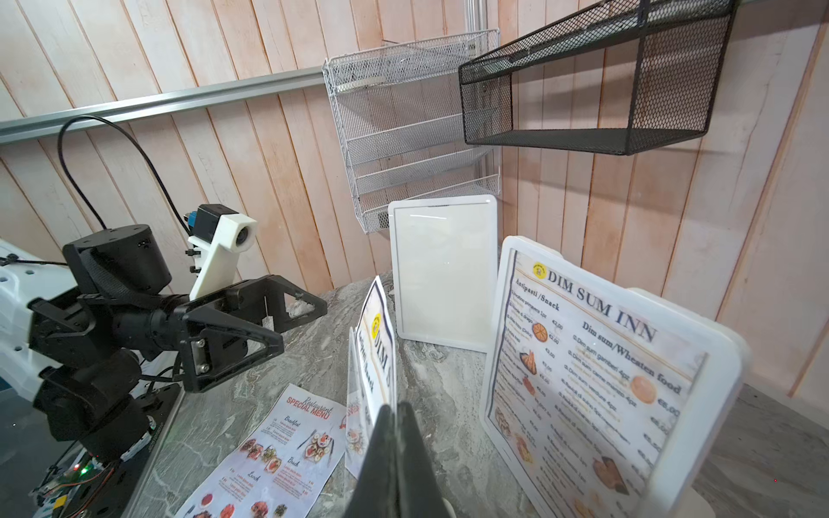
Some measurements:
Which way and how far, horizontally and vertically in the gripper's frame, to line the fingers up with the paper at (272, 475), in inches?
Move the gripper 5.9 in to the left and 11.0 in down.
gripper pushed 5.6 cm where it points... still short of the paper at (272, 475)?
yes
